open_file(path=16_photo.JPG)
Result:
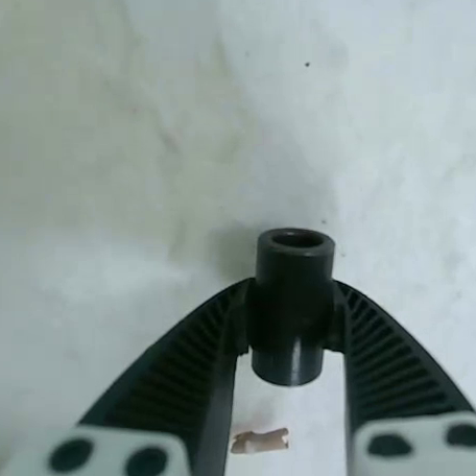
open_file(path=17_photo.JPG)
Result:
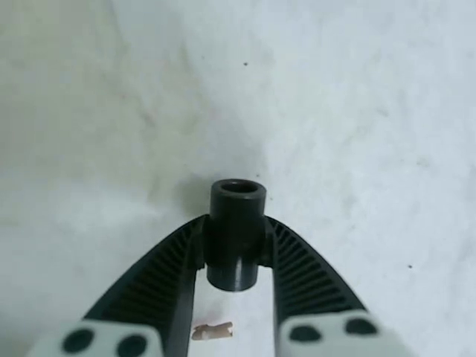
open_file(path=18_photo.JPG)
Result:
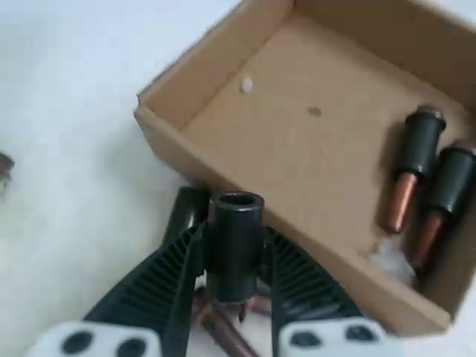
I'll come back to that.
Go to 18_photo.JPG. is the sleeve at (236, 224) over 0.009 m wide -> Yes.
